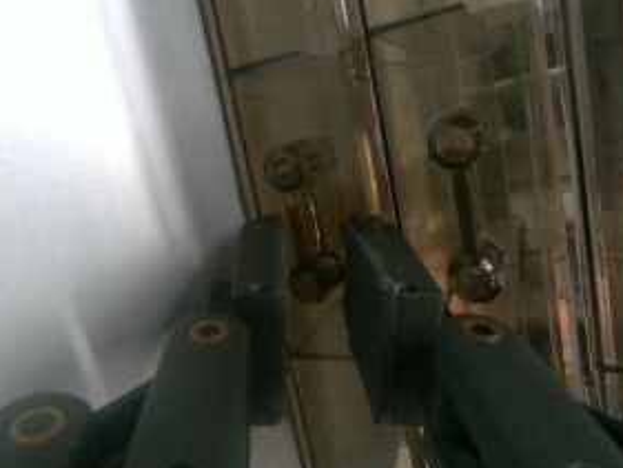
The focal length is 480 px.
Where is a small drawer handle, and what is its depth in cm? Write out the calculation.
Location: (304, 220)
Opposite edges: (290, 142), (316, 301)
Size in the image = sqrt((316 - 290)**2 + (301 - 142)**2) = 161 px
Actual size ~ 3.0 cm
Distance from the camera = focal length * actual size / size in the image = 480 * 3.0 / 161 = 8.9 cm
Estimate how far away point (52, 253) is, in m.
0.073
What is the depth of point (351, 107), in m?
0.098
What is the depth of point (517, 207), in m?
0.088
